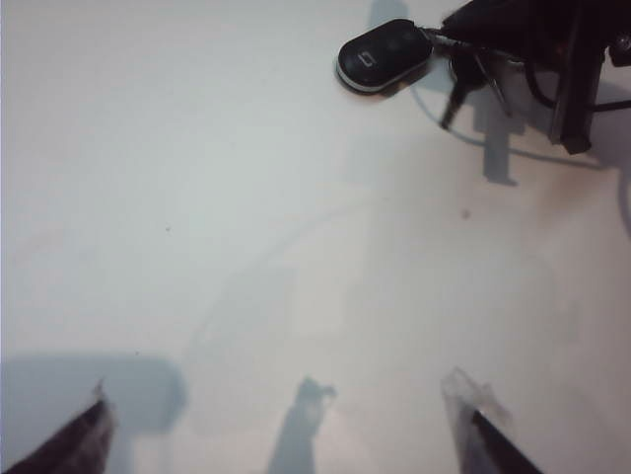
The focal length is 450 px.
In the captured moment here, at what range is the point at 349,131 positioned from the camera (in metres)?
0.261

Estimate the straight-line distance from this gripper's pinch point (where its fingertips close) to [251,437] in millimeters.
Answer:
111

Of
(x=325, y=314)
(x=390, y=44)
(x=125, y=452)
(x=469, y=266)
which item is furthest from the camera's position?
(x=390, y=44)

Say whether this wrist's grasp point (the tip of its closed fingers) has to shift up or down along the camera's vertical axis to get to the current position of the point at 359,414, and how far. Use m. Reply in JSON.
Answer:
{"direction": "down", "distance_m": 0.043}

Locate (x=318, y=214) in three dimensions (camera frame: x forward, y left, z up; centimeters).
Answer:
(23.8, 0.3, 1.2)

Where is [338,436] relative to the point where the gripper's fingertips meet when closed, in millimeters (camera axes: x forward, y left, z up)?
(106, -16, -51)

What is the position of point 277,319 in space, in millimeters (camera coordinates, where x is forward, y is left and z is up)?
(213, 22, -39)

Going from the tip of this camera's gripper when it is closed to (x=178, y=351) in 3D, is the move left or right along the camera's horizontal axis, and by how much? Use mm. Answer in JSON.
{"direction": "left", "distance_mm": 55}

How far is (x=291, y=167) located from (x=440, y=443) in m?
0.156

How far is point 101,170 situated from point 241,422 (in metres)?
0.137

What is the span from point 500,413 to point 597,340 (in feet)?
0.248

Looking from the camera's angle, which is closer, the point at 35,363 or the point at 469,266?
the point at 35,363

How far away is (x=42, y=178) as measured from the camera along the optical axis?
21.3 cm

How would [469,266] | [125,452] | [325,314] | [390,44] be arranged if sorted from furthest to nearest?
1. [390,44]
2. [469,266]
3. [325,314]
4. [125,452]

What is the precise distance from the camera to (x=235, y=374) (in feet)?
0.658

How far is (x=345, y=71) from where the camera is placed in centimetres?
25.9

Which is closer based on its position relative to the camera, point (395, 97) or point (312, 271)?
point (312, 271)

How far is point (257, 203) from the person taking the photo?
9.14 inches

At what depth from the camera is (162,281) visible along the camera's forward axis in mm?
208

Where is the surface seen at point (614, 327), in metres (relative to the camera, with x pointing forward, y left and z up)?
(0.253, -0.164, -0.050)

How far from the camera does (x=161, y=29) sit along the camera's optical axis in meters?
0.258

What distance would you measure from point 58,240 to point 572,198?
28.6 cm

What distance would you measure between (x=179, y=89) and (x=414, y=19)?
0.547 ft

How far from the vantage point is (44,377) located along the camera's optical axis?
0.605 ft

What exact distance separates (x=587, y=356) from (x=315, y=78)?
219 millimetres

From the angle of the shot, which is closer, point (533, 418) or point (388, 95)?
point (533, 418)

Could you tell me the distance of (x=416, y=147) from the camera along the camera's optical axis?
0.268 meters
